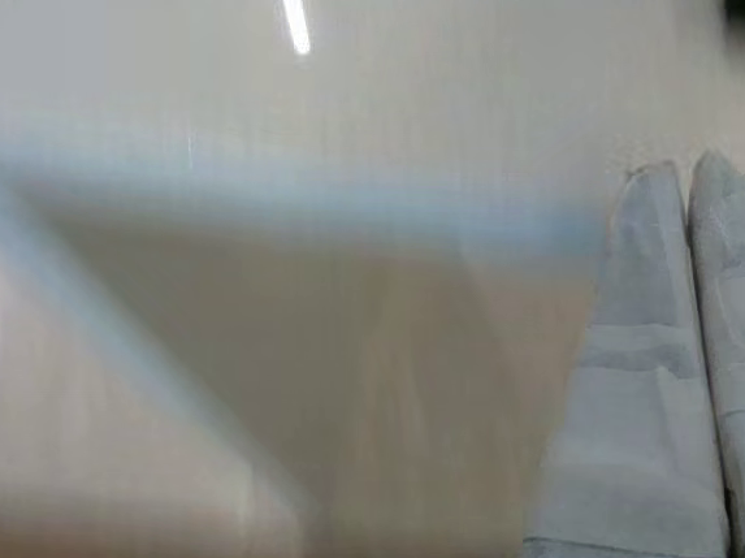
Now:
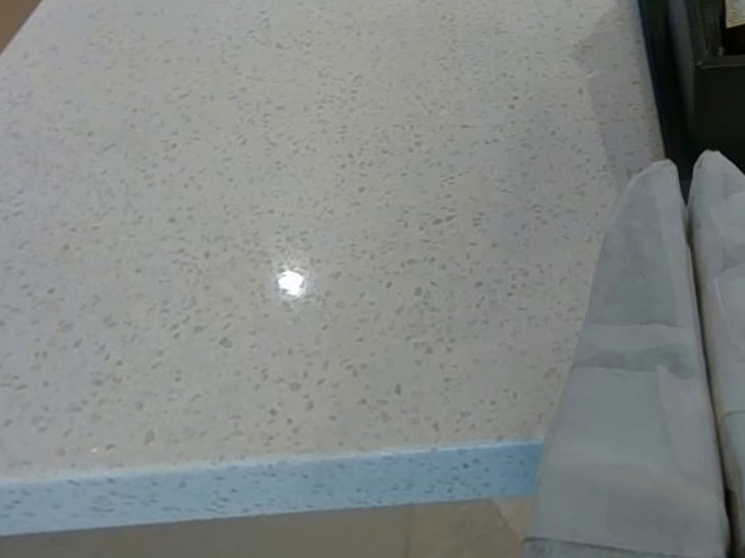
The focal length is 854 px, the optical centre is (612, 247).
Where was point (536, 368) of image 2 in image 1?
[570, 140]
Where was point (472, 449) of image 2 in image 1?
[507, 194]
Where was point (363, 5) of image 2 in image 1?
out of view
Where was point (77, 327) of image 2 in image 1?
[169, 8]
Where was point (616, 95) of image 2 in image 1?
out of view
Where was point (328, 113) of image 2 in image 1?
out of view
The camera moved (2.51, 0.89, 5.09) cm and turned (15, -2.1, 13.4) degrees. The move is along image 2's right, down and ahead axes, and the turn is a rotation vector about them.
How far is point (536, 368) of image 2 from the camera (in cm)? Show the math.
Match in image 1: (570, 140)
Lens distortion: small
With the camera's turn undone = (570, 140) rotated by (-15, 2.1, -13.4) degrees = (604, 372)
Parallax in x = 604 − 536 = 68 px
Pixels from centre = 604 − 612 = -8 px
Depth = (focal length × move right − pixels from centre × move ahead) / parallax = (854 × 2.51 − (-8) × 5.09) / 68 = (2143.54 − (-40.72)) / 68 = 2184.26 / 68 = 32.1 cm
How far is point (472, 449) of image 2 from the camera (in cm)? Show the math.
Match in image 1: (507, 194)
Lens distortion: small
With the camera's turn undone = (507, 194) rotated by (-15, 2.1, -13.4) degrees = (554, 441)
Parallax in x = 554 − 472 = 82 px
Pixels from centre = 554 − 612 = -58 px
Depth = (focal length × move right − pixels from centre × move ahead) / parallax = (854 × 2.51 − (-58) × 5.09) / 82 = (2143.54 − (-295.22)) / 82 = 2438.76 / 82 = 29.7 cm
